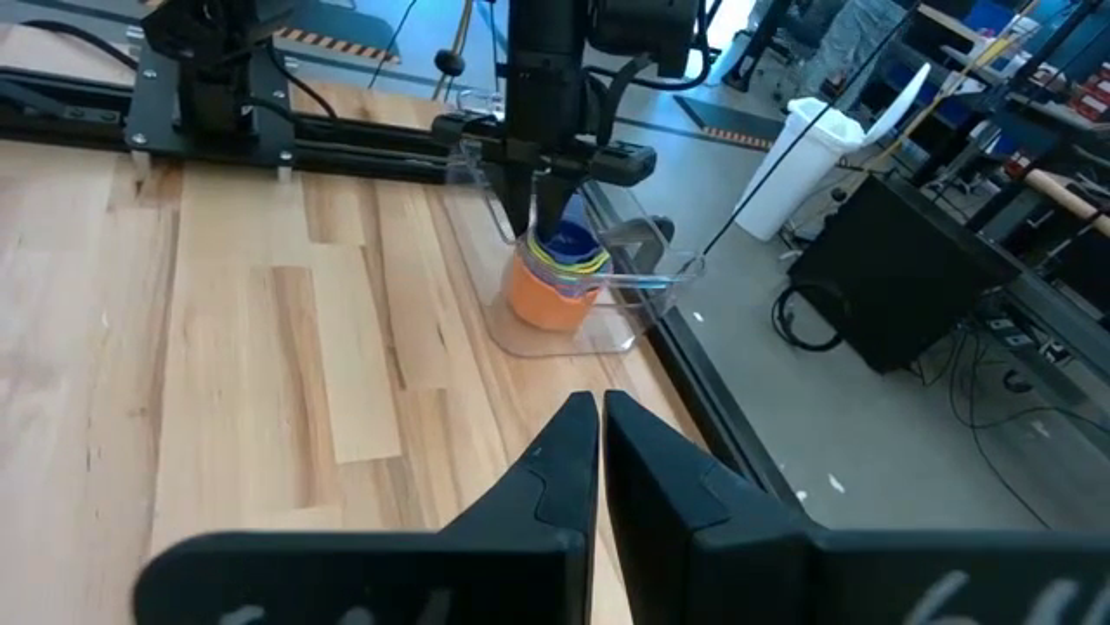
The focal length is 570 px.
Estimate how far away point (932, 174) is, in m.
2.866
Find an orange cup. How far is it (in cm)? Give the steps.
Location: (552, 311)
Edge pixels: (509, 282), (585, 316)
Apparent size = √((585 - 509)² + (316 - 282)²) = 83 px
Real size ≈ 7.2 cm
Depth = focal length · real size / apparent size = 570 · 7.2 / 83 = 49.4 cm
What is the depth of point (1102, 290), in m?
2.023
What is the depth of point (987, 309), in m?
2.353
